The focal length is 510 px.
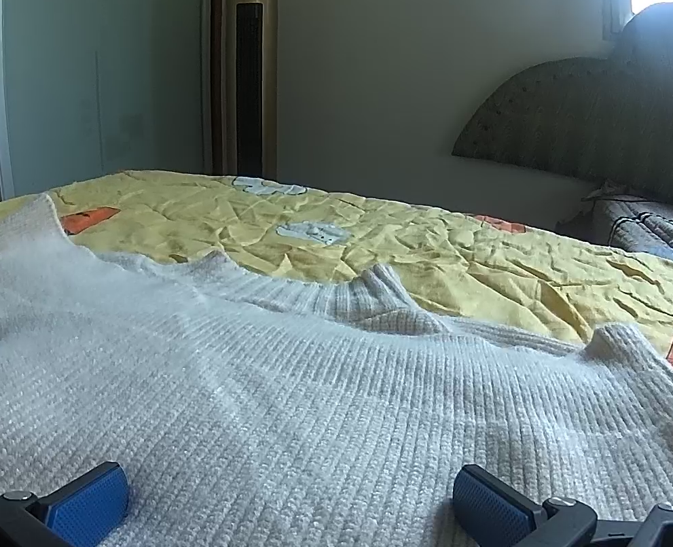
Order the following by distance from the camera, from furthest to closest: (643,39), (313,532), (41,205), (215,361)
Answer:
(643,39) > (41,205) > (215,361) > (313,532)

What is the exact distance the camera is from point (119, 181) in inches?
27.03

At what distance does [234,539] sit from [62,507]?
53 millimetres

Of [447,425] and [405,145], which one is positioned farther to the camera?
[405,145]

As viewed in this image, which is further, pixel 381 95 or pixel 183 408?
pixel 381 95

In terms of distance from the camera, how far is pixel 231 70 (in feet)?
4.08

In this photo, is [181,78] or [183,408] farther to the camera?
[181,78]

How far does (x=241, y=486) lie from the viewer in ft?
0.46

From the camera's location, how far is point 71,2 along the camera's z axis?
2.982 feet

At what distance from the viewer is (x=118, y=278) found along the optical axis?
28.7 centimetres

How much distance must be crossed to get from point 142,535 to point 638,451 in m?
0.17

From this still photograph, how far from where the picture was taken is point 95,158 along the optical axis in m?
1.10

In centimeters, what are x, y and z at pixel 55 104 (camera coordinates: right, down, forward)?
(-59.7, -39.2, 94.4)

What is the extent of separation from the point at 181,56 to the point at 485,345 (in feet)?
4.53

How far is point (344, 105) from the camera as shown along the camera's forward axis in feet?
4.52

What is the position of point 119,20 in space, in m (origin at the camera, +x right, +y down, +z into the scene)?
(-0.513, -0.653, 1.067)

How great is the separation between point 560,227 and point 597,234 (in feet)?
0.54

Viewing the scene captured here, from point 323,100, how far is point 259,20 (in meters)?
0.31

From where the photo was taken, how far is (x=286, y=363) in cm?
20.5

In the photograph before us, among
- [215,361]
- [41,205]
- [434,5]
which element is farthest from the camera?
[434,5]

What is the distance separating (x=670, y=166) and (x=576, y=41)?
1.320ft

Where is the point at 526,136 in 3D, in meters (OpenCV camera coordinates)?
(0.498, -0.371, 1.235)

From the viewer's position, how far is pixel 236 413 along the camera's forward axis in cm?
17.2
